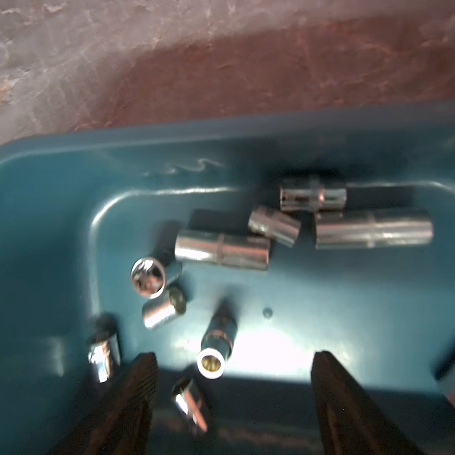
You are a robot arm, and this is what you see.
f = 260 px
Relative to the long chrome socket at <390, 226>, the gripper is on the left.
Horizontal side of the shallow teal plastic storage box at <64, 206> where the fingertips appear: right
